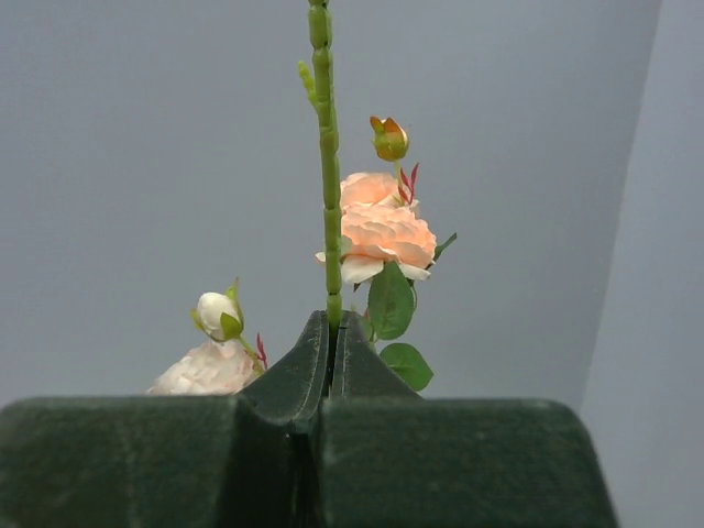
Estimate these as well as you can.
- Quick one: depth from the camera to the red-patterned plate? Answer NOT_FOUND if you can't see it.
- NOT_FOUND
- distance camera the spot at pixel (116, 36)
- 43.6 cm
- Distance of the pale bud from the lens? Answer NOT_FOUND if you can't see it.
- 25.4 cm
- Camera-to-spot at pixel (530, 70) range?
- 49.8 cm
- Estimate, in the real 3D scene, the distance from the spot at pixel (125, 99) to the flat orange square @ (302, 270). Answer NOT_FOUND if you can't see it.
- NOT_FOUND
